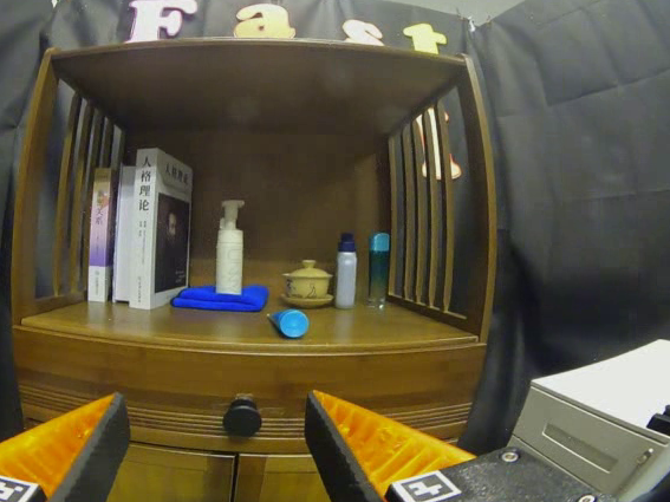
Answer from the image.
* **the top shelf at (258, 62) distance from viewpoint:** 428 mm.
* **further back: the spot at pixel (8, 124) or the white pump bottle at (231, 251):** The spot at pixel (8, 124).
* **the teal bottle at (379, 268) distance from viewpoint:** 678 mm.
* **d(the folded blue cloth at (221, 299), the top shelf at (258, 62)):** 390 mm.
